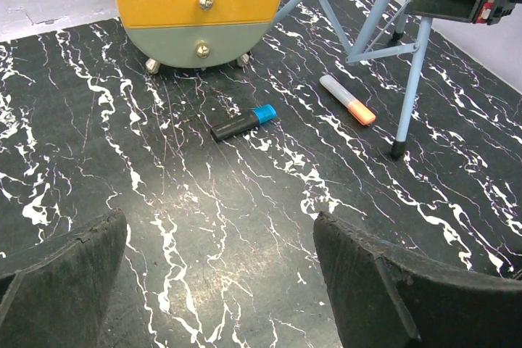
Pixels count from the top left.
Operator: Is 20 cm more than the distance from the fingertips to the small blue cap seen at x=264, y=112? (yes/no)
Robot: no
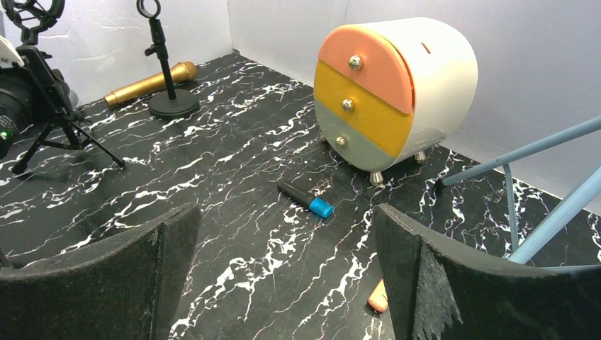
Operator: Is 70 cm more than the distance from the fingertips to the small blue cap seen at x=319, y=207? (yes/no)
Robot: yes
